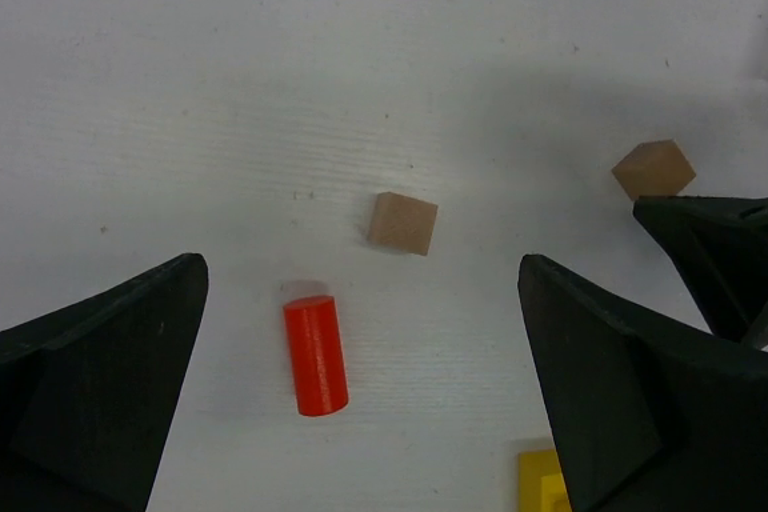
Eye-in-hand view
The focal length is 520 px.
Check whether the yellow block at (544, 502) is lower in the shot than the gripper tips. yes
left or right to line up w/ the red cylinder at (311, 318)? left
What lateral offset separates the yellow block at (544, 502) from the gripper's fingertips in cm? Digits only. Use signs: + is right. 8.7
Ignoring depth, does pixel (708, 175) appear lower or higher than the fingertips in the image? higher
